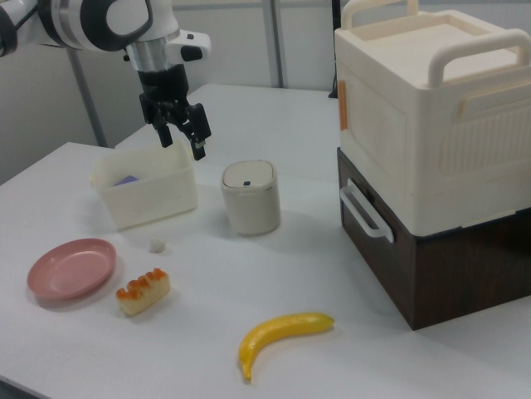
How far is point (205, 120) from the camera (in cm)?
83.6
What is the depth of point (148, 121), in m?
0.918
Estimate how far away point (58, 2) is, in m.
0.675
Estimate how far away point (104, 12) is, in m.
0.658
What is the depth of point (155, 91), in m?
0.809
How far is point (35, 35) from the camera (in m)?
0.718
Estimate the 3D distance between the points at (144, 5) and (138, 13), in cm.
1.8
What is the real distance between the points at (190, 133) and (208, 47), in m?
0.145
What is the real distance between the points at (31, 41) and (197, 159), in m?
0.310
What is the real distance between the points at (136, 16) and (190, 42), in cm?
10.3
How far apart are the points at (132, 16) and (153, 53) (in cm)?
8.4
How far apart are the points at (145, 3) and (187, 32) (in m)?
0.114
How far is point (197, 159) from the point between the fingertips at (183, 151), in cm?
5.0
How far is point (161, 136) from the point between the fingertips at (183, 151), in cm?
5.1
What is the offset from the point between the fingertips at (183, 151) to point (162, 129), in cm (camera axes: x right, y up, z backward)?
-4.0, 4.1, -0.5
